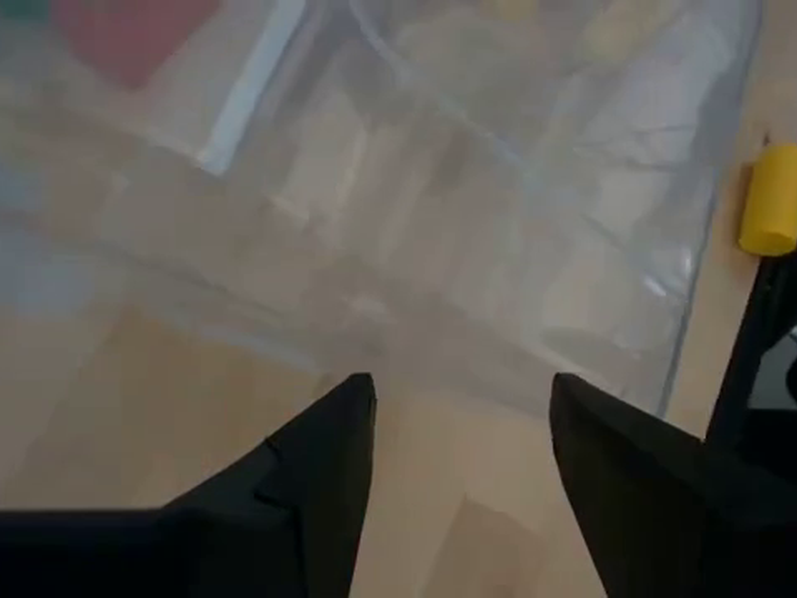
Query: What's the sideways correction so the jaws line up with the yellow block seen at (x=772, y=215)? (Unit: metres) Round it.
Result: Just about 0.20 metres right.
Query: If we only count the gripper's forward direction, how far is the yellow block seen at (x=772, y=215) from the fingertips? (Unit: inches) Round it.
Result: About 9 inches along the axis.
